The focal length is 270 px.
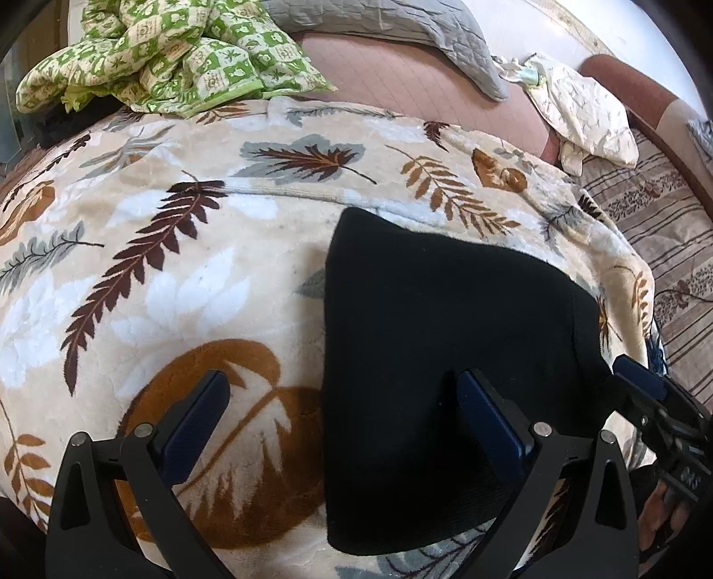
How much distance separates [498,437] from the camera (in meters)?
0.07

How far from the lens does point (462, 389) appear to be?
9.9 centimetres

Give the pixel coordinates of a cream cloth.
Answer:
[583, 120]

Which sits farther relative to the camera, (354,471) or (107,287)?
(107,287)

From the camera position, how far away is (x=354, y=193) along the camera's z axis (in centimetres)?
25.0

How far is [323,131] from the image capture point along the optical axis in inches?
12.75

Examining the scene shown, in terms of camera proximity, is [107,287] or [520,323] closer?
[520,323]

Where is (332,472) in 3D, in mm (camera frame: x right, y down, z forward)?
(-4, 74, 95)

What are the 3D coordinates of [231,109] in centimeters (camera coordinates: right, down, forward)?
(-17.1, -27.8, 32.8)

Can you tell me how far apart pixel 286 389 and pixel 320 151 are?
0.869 feet

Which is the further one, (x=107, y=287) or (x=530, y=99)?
(x=530, y=99)

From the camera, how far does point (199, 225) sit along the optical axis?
19.2 cm

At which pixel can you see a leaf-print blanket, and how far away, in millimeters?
(178, 267), 168 millimeters

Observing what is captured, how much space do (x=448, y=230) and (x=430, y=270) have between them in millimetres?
145

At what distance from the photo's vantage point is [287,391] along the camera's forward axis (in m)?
0.14

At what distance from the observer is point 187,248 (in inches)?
7.02

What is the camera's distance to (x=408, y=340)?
11.6 centimetres

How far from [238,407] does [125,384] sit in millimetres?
73

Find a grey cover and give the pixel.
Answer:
(405, 19)

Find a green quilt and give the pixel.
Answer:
[169, 58]

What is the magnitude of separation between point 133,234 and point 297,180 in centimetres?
16.0
